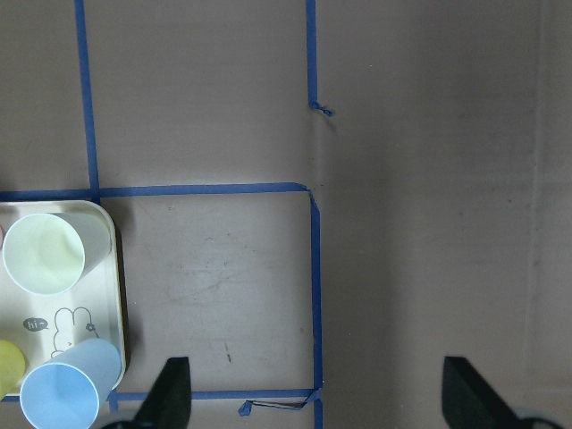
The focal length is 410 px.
From the tray seen at x=42, y=325, is the gripper toward the left or right edge of the image?
right
To line up with the yellow cup seen at x=12, y=362, does the gripper go right or left?
left
Would the fingertips go beyond being level with the tray seen at x=42, y=325 if the gripper moved 20 centimetres the way it points?
No.
